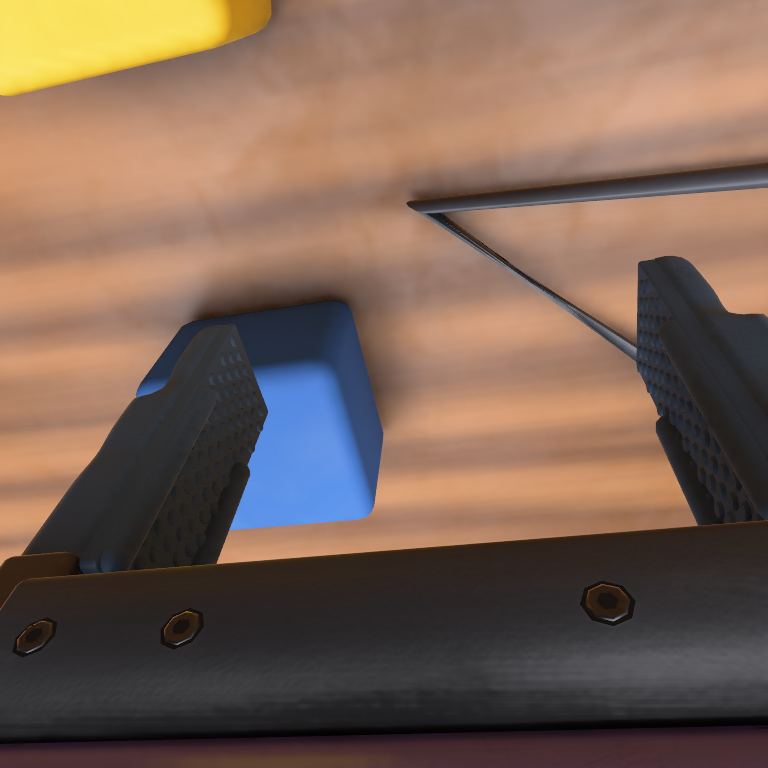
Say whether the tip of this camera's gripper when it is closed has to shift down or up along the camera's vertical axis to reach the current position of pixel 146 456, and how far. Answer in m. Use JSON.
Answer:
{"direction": "down", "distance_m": 0.023}

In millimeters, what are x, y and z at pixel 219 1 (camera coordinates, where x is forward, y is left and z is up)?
(160, 42, 98)

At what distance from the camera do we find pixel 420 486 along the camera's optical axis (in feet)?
1.066

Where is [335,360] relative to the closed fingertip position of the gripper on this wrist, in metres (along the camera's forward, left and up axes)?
(0.075, 0.030, -0.001)

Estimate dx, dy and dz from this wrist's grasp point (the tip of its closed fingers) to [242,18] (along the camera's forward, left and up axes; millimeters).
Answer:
(21, 52, 92)

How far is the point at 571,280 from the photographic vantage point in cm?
25.4

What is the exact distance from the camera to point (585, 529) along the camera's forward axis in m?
0.332

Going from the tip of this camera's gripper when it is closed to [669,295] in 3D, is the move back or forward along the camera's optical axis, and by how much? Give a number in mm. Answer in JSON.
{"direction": "back", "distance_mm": 31}

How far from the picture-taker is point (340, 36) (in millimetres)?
212

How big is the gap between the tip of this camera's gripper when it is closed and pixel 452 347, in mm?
125

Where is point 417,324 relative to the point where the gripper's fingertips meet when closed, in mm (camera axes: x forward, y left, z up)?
(119, -2, 16)

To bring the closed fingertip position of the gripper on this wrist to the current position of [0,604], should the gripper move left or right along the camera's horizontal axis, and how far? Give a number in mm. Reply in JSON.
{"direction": "left", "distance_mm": 65}

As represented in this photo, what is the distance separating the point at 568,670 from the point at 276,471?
0.201 meters

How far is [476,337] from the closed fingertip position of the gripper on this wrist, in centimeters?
12.3

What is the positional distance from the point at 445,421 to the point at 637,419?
89 millimetres

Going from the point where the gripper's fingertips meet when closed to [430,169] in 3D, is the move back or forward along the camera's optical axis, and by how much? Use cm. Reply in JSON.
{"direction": "forward", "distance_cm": 8.1}

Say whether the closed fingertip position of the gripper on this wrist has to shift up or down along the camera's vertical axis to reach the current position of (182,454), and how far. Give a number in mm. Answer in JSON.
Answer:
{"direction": "down", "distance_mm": 23}

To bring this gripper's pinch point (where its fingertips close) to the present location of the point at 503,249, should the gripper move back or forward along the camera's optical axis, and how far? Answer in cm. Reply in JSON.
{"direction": "forward", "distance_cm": 9.6}

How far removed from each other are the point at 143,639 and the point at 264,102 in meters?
0.206

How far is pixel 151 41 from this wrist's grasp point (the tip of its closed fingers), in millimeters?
109
